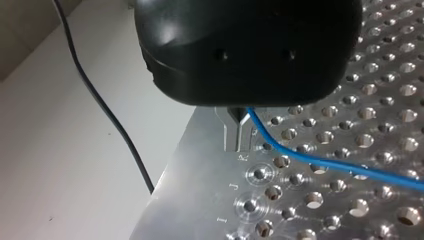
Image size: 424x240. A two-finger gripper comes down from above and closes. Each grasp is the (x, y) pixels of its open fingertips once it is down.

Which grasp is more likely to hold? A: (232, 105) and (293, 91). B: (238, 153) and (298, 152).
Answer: B

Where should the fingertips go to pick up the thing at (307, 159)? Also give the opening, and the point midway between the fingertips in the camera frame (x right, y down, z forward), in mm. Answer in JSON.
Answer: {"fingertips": [[240, 167], [303, 147]], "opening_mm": 36, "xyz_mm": [31, 15, 166]}

